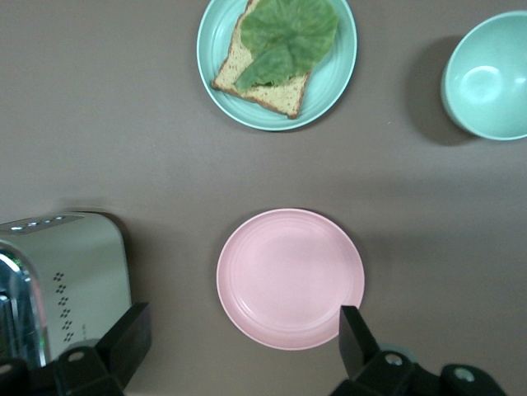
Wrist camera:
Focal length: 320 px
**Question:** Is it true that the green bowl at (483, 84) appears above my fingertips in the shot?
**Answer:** Yes.

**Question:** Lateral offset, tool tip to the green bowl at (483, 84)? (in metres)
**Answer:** 0.277 metres to the right, more or less.

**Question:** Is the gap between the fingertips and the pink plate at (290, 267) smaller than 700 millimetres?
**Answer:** yes

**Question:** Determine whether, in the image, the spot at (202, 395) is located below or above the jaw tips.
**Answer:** The spot at (202, 395) appears below the jaw tips in the image.

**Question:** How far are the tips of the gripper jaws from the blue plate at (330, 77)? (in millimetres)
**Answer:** Close to 341 millimetres.

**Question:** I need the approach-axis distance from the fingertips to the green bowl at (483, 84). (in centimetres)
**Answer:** 24.2 centimetres ahead.

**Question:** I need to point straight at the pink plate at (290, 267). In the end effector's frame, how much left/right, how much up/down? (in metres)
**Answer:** The gripper should go 0.044 metres to the right and 0.056 metres down.

